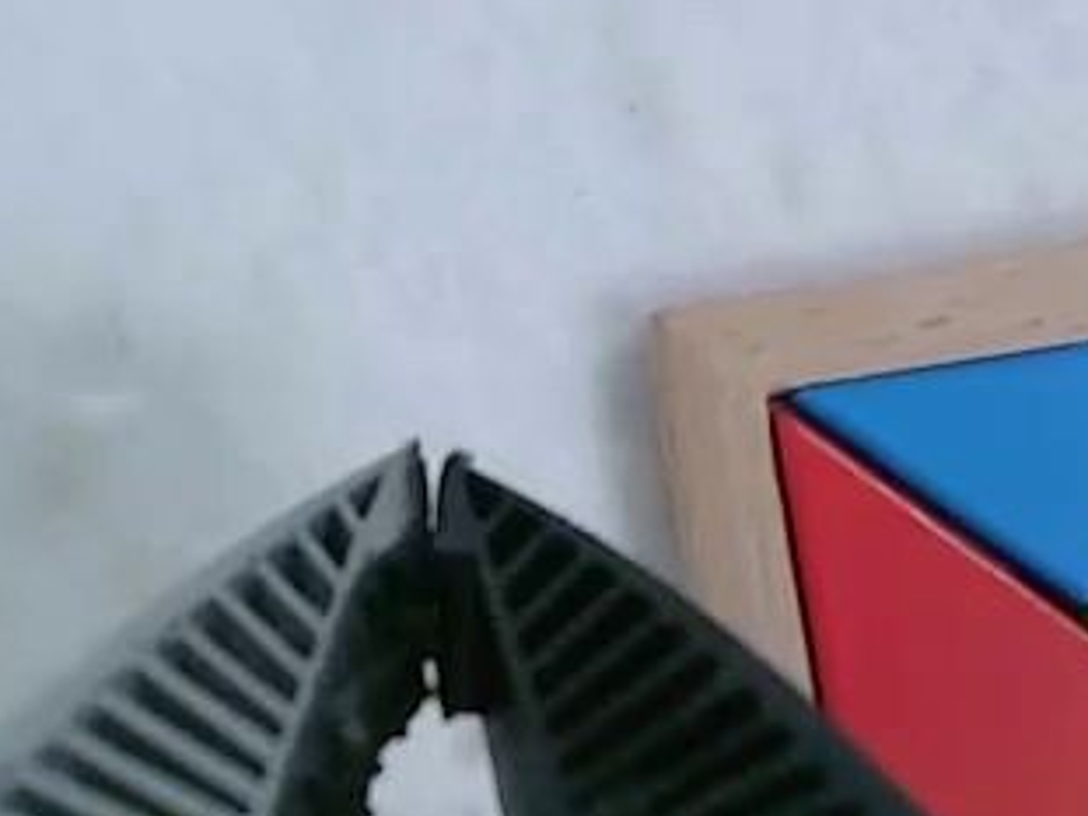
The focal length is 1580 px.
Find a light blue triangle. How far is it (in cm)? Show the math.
Position in the image: (1051, 450)
Endpoints: (1032, 350), (1068, 596)
Size in pixels = sqrt((1068 - 1032)^2 + (596 - 350)^2) = 249 px
Actual size ≈ 2.3 cm
Depth = focal length * actual size / size in pixels = 1580 * 2.3 / 249 = 14.6 cm
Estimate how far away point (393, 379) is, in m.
0.161
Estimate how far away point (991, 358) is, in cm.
15.1
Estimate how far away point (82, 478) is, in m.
0.161
